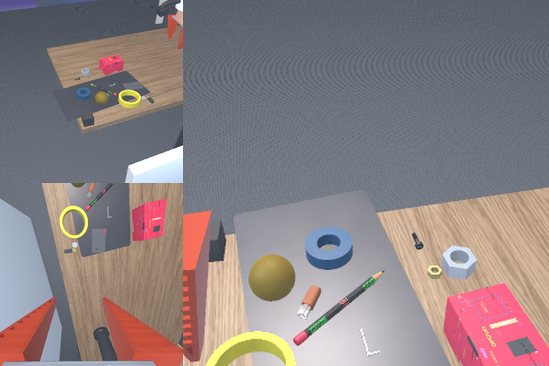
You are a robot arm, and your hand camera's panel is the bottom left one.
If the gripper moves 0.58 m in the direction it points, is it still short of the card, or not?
no

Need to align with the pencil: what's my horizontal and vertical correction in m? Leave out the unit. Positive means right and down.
(+0.064, -0.219)

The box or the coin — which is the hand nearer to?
coin

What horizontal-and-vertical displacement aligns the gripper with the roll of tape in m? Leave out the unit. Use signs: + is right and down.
(-0.003, -0.174)

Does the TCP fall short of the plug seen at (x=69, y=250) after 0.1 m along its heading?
yes

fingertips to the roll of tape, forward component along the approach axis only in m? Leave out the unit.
0.244

